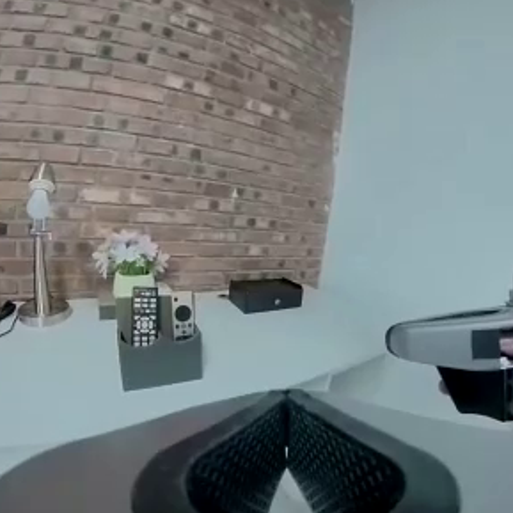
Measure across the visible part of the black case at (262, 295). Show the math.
Actual size ≈ 26.9 cm
Edges: (229, 297), (302, 293)
Size in pixels = √((302 − 229)² + (297 − 293)²) = 73 px
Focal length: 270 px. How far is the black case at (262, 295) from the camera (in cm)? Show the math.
Depth = focal length × actual size / size in pixels = 270 × 26.9 / 73 = 99.5 cm
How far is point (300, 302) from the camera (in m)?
1.026
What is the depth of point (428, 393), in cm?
91.3
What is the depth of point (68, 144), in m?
0.650
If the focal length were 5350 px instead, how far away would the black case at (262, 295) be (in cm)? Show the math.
Depth = focal length × actual size / size in pixels = 5350 × 26.9 / 73 = 1971.4 cm
